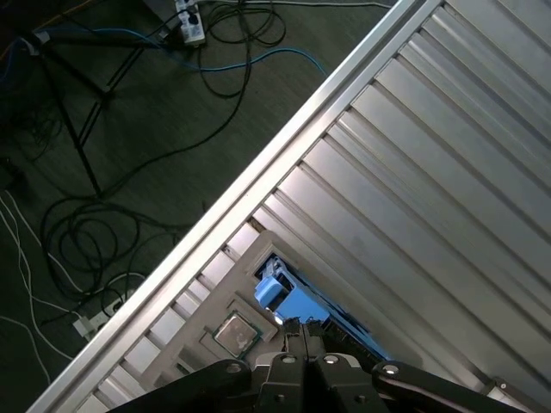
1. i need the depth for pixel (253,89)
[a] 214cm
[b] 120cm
[b] 120cm
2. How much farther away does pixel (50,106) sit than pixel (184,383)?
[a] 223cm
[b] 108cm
[b] 108cm
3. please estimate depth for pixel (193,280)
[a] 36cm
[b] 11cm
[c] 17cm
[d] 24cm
[a] 36cm
